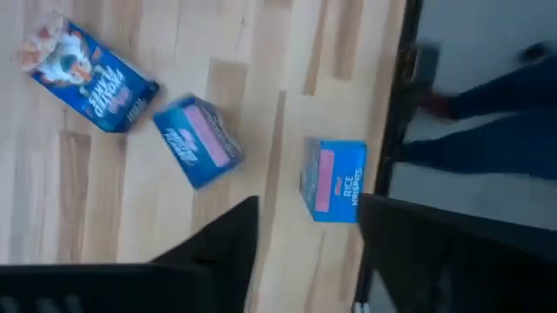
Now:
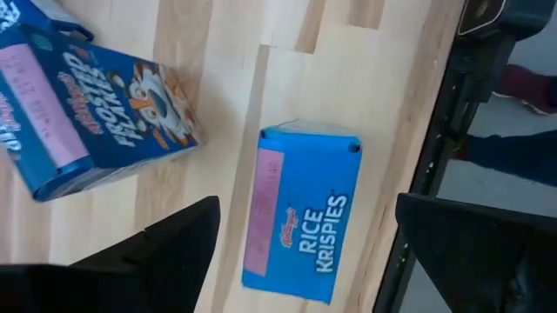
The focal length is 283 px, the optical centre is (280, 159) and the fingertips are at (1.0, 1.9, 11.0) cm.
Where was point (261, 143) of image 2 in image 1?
[321, 149]
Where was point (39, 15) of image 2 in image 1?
[139, 78]
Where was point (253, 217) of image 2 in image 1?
[320, 184]
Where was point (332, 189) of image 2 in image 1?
[356, 165]
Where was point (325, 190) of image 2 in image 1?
[353, 166]
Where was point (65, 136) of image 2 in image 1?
[218, 152]
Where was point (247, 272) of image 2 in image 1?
[317, 212]
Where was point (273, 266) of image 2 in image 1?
[331, 206]
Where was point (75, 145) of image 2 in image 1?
[223, 157]
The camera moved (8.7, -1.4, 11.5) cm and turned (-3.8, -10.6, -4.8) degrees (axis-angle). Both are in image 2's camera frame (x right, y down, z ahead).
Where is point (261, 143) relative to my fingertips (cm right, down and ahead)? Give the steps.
Match in image 1: (321, 149)
Lens distortion: small
With the camera's turn undone = (321, 149) rotated by (3.8, 10.6, 4.8) degrees = (378, 135)
Shift in x = 378 - 261 = 117 px
Pixels from centre = 378 - 280 = 98 px
Depth = (focal length × move right - pixels from centre × move ahead) / shift = (283 × 8.7 - 98 × 11.5) / 117 = (2462.1 - 1127) / 117 = 1335.1 / 117 = 11.4 cm
Right of the camera = (x - centre x) × depth / focal length = (261 - 280) × 11.4 / 283 = -0.8 cm
Down from the camera = (y - centre y) × depth / focal length = (143 - 159) × 11.4 / 283 = -0.6 cm
From the fingertips = (right, down, depth) - fingertips = (-0.8, -0.6, 11.4) - (1.0, 1.9, 11.0) = (-1.8, -2.5, 0.4) cm
Is that point where the fingertips would close? no
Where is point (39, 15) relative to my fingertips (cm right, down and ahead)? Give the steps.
Match in image 1: (139, 78)
Lens distortion: small
With the camera's turn undone = (139, 78) rotated by (3.8, 10.6, 4.8) degrees = (205, 55)
Shift in x = 205 - 39 = 166 px
Pixels from centre = 205 - 280 = -75 px
Depth = (focal length × move right - pixels from centre × move ahead) / shift = (283 × 8.7 - (-75) × 11.5) / 166 = (2462.1 - (-862.5)) / 166 = 3324.6 / 166 = 20.0 cm
Right of the camera ≈ -17.3 cm
Down from the camera ≈ -10.3 cm
From the fingertips = (right, down, depth) - fingertips = (-17.3, -10.3, 20.0) - (1.0, 1.9, 11.0) = (-18.3, -12.2, 9.0) cm
Is that point where the fingertips would close? no
